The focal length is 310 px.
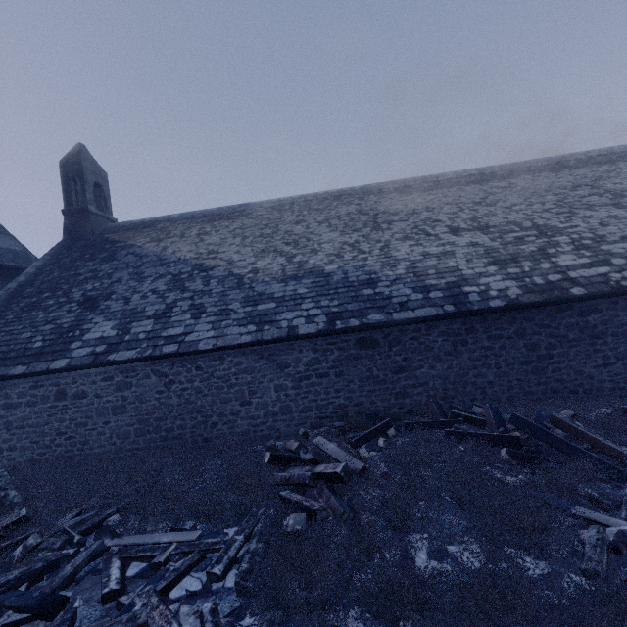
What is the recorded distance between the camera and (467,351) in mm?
8055

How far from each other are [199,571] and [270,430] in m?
4.11

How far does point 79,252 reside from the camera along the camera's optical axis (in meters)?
13.3

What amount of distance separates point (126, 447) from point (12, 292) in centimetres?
788

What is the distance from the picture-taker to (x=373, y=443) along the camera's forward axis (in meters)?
7.27

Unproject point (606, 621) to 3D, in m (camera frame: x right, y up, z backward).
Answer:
(2.28, -2.39, -2.43)

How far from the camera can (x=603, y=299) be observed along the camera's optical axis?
7.96 metres

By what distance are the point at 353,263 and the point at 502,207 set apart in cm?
650

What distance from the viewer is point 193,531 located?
4797mm

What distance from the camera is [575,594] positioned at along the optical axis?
9.41 ft

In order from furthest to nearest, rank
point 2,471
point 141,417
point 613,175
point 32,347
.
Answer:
point 613,175 > point 32,347 > point 141,417 > point 2,471

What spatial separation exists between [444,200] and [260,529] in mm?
12915

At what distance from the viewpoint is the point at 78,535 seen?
518cm

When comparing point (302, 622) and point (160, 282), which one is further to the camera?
point (160, 282)

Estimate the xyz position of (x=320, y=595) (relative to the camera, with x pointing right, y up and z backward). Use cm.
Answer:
(7, -284, -316)

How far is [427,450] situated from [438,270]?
525cm

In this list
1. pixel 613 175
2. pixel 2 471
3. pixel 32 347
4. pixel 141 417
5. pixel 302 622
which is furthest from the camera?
pixel 613 175

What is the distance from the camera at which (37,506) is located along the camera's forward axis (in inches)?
240

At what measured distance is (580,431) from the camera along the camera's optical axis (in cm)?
556

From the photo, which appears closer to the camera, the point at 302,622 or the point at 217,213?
the point at 302,622

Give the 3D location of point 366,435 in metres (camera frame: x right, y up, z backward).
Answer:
(1.24, -2.83, -7.27)

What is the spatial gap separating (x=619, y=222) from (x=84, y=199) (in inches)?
823

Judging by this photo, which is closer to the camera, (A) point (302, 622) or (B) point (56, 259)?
(A) point (302, 622)
